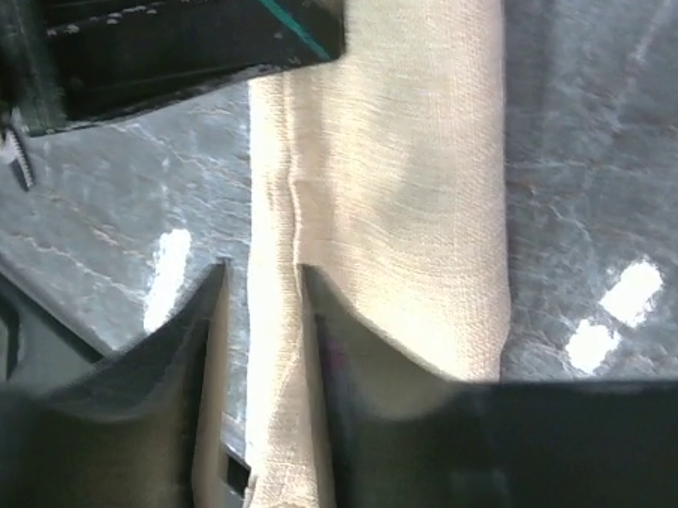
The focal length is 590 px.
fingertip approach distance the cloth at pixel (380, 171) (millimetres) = 32
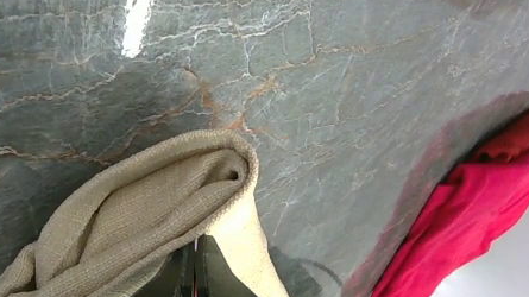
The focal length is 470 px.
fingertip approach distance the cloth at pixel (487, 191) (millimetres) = 169
